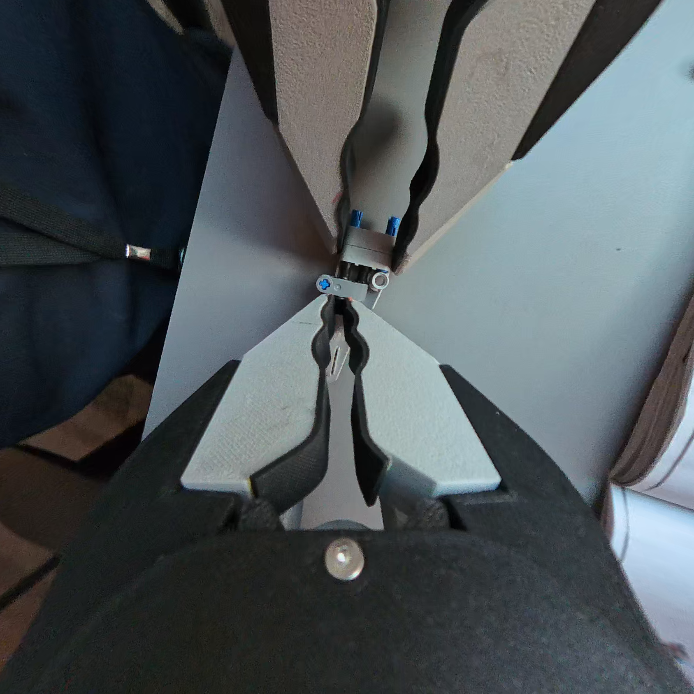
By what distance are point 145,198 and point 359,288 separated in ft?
0.536

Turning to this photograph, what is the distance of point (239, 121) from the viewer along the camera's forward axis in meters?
0.154

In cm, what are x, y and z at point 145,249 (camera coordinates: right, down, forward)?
(-13.3, -6.5, 21.3)

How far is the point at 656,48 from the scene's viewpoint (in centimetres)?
12.0

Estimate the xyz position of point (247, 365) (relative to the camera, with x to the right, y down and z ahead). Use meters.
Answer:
(-0.028, 0.005, 0.094)

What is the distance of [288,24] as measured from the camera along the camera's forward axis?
7.3 centimetres

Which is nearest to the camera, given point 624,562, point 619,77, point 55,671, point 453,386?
point 55,671

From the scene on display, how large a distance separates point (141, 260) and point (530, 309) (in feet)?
0.760

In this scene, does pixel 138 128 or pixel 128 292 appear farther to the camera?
pixel 128 292

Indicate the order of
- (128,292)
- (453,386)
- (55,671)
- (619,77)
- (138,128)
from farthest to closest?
(128,292) → (138,128) → (619,77) → (453,386) → (55,671)

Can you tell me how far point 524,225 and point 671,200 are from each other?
0.173ft

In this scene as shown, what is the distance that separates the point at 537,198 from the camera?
0.138 metres

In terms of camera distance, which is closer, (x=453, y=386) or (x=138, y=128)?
(x=453, y=386)

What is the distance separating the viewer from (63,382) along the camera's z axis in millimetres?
219

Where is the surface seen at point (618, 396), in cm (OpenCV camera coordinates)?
(11.9, 2.1, 14.8)

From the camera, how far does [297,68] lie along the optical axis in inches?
3.15

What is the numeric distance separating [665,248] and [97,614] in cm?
19.9

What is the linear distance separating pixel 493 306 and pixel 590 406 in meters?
0.062

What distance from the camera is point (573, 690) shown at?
0.135 feet

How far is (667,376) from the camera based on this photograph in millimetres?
138

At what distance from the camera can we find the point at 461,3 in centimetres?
7.1

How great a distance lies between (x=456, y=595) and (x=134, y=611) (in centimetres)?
4.4

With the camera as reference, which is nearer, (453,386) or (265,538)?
(265,538)
